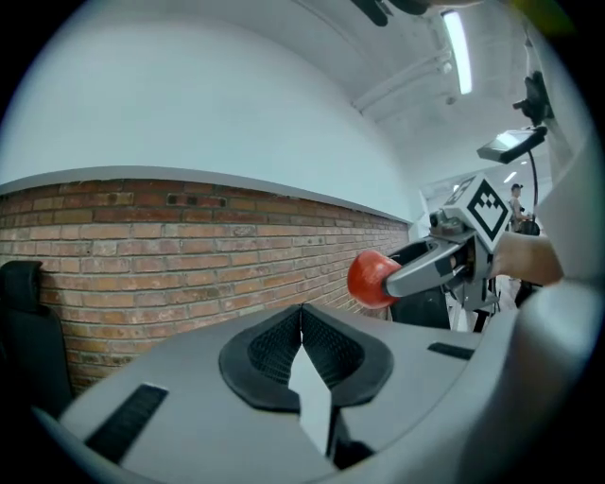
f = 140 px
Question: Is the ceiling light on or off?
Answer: The ceiling light is on.

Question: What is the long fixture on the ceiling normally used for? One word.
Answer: Lighting

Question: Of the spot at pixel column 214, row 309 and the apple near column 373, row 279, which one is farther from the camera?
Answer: The spot at pixel column 214, row 309

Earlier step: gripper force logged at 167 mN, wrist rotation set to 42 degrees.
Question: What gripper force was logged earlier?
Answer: The logged gripper force was 167 mN.

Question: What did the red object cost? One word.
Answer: Unknown

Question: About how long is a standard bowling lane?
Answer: About 18 metres to the pins

